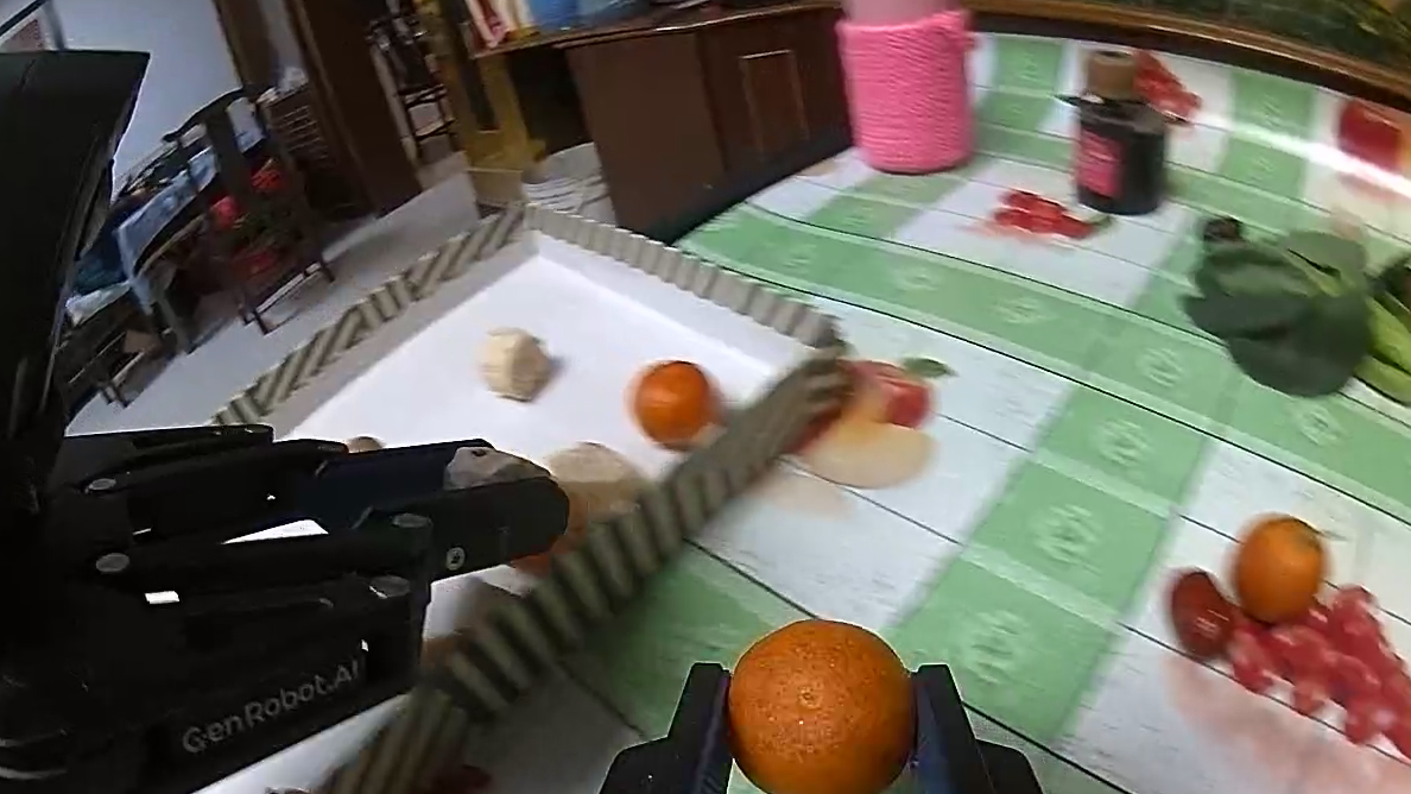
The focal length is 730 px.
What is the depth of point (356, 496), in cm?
14.7
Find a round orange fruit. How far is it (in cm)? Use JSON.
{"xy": [674, 401], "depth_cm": 25.3}
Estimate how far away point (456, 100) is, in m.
1.859
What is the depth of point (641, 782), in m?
0.084
